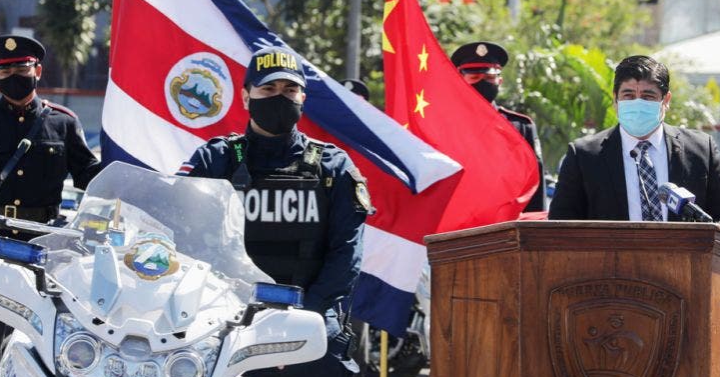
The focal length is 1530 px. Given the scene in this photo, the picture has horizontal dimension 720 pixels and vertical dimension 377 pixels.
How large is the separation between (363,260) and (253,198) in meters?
1.83

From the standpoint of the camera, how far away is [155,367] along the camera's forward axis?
4.47 m

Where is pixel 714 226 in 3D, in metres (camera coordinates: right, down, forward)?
(0.99, 0.11, 4.27)

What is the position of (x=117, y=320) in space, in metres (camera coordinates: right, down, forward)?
(-0.72, 0.39, 4.56)

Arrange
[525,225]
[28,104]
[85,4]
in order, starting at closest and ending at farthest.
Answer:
[525,225] → [28,104] → [85,4]

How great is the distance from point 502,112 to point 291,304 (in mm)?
4650

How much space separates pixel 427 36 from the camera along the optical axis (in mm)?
7974

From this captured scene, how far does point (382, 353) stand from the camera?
24.0ft

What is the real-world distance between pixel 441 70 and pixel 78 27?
2889cm

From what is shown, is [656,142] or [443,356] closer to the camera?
[443,356]

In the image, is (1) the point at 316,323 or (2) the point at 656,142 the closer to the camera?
(1) the point at 316,323

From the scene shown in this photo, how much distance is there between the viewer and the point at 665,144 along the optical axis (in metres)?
5.74

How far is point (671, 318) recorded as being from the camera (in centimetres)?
427

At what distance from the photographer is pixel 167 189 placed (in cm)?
510

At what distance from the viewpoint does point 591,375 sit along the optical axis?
430 centimetres

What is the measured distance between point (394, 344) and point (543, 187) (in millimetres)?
1709

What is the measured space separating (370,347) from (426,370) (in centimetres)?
217

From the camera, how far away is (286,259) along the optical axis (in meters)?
5.51

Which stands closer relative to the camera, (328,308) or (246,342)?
(246,342)

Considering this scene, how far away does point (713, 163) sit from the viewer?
5.75 metres

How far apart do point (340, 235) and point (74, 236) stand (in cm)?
102

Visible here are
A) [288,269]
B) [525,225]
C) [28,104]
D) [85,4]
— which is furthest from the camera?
[85,4]

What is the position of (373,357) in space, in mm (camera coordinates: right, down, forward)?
(93, 1117, 10154)
